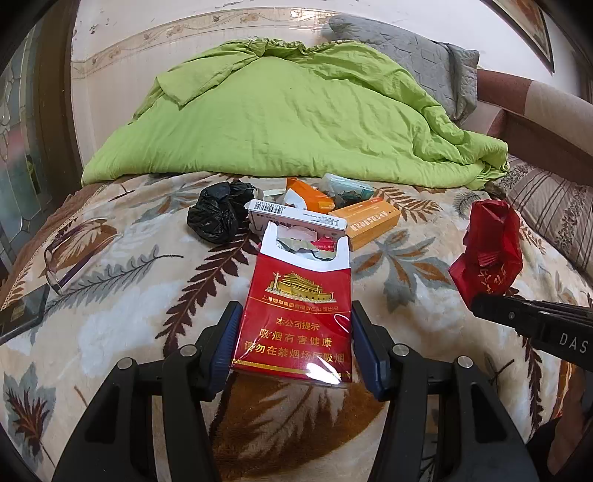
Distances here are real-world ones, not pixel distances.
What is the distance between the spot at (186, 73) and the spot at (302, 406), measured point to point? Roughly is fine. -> 74 cm
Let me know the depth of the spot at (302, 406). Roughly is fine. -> 13 cm
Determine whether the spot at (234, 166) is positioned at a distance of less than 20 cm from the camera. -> no
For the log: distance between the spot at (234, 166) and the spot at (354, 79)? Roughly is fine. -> 49 cm
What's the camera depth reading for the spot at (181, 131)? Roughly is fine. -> 42 cm
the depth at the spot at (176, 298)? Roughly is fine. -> 19 cm
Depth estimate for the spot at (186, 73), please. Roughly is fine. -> 44 cm
